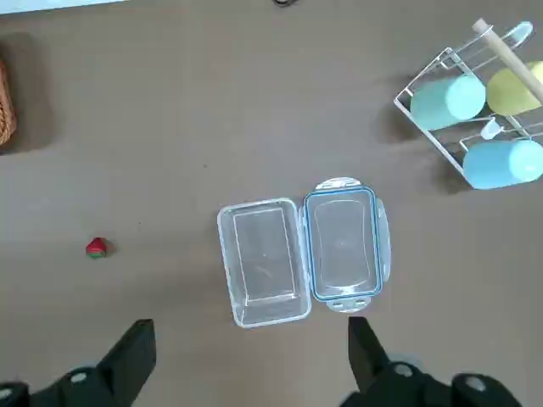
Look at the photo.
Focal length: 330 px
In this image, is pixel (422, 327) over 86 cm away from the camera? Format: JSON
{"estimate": false}
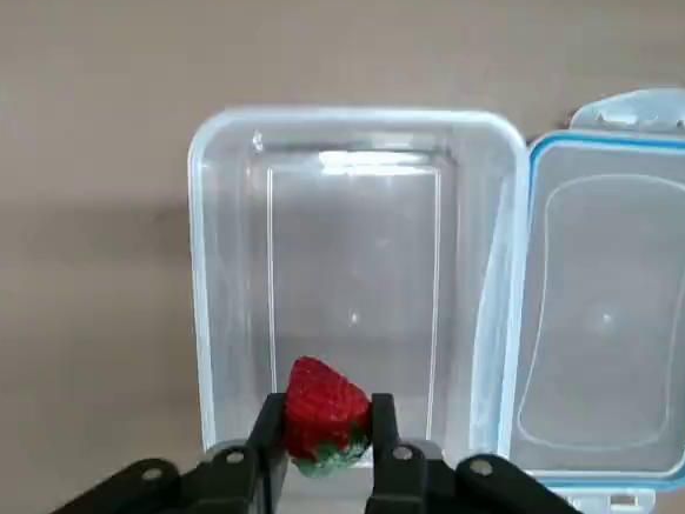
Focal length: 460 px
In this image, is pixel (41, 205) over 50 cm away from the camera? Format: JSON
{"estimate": false}
